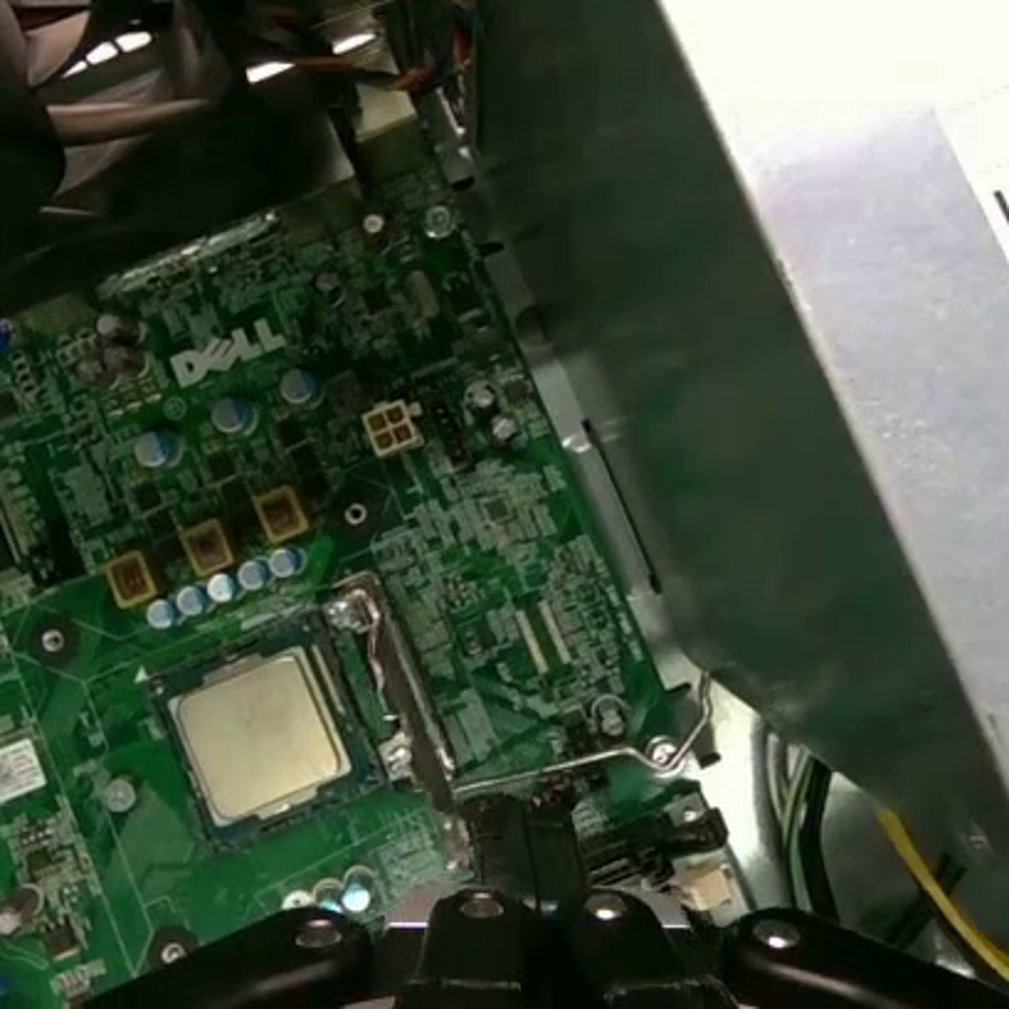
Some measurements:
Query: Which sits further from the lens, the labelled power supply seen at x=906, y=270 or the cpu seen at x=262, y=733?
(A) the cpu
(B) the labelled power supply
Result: A
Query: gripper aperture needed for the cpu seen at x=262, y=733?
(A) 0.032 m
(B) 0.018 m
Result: A
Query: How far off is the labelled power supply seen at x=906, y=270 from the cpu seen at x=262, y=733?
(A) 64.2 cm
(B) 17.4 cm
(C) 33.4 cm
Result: B
